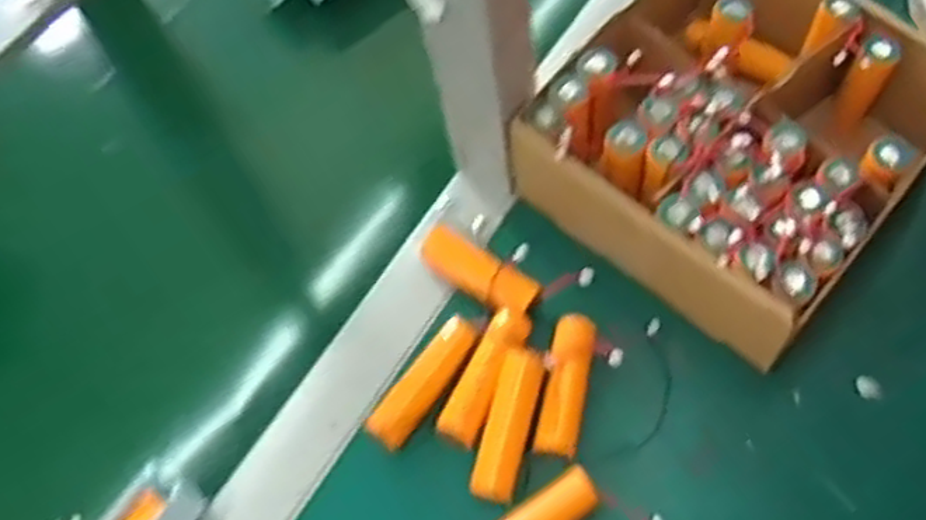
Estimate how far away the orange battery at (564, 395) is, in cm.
46.9
